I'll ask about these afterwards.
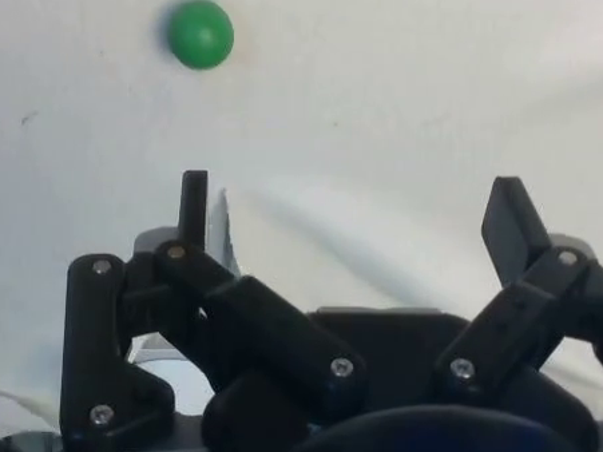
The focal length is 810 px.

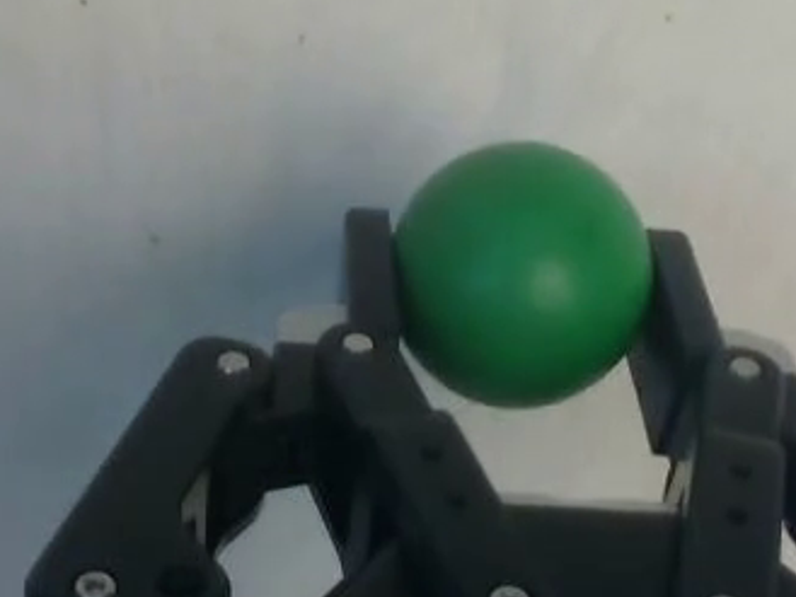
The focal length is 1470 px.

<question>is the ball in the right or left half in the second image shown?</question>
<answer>right</answer>
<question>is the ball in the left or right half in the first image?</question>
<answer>left</answer>
